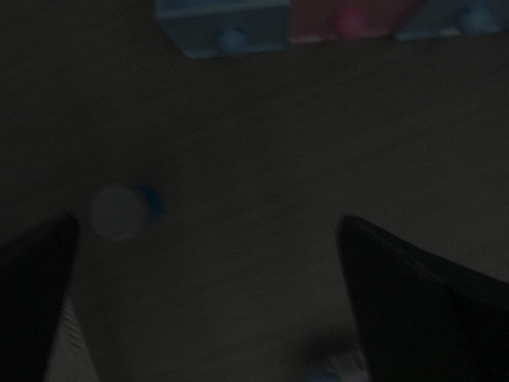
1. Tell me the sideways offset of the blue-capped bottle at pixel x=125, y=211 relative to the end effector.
5.1 centimeters left
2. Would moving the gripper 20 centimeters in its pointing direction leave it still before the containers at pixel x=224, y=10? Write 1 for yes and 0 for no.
0
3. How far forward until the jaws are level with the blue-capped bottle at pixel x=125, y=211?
5.7 centimeters
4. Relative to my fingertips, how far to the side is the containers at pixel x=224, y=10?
0.5 centimeters right
